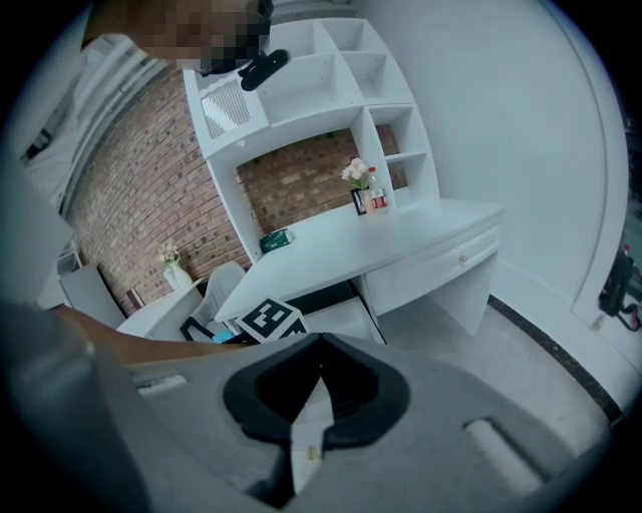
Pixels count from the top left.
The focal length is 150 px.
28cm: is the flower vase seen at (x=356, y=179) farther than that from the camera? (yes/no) yes
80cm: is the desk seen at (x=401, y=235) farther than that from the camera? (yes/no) no
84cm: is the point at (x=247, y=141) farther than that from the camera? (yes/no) no
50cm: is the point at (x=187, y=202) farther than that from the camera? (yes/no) yes
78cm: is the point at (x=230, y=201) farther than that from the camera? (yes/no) no
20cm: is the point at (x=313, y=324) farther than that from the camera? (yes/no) yes
